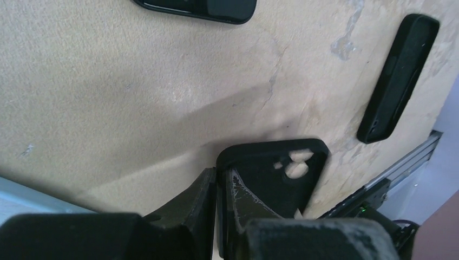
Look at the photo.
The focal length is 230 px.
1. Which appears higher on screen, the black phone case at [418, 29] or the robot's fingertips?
The black phone case at [418, 29]
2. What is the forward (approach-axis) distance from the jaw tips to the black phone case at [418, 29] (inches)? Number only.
7
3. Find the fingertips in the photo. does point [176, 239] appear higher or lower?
Lower
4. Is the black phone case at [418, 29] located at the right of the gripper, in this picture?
Yes
